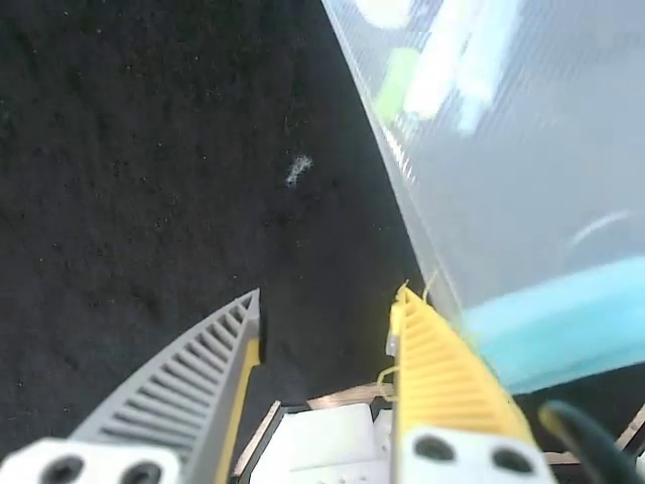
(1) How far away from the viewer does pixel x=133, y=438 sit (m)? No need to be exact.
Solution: About 0.08 metres.
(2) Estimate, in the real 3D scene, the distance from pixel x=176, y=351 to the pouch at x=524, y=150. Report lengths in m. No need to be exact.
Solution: About 0.17 metres.
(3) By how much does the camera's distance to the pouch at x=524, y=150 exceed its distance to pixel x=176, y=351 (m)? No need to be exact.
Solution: About 0.09 metres.
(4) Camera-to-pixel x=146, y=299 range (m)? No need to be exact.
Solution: About 0.25 metres.
